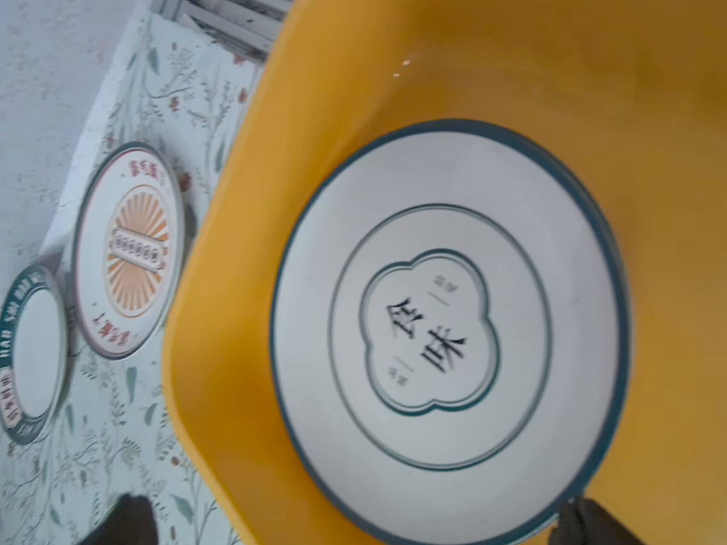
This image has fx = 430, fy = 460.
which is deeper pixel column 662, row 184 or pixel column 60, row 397 pixel column 60, row 397
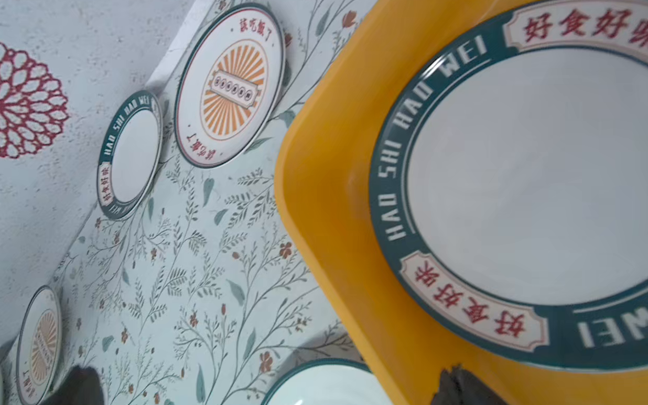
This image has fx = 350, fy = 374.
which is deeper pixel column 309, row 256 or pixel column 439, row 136 pixel column 439, row 136
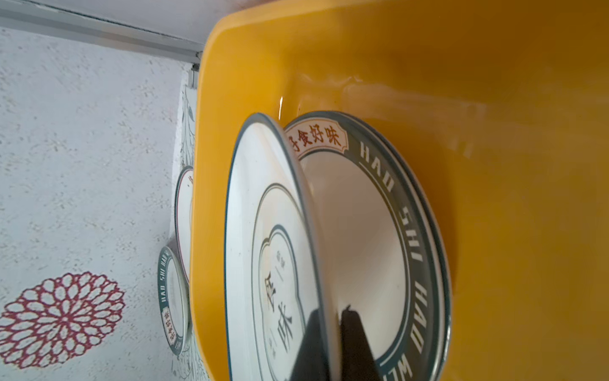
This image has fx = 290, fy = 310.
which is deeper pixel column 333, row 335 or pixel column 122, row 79 pixel column 122, row 79
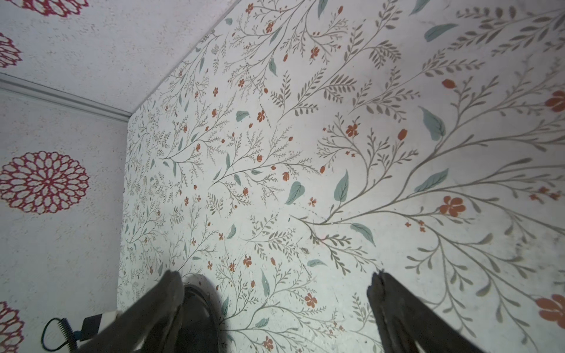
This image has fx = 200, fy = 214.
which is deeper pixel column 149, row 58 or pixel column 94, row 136 pixel column 94, row 136
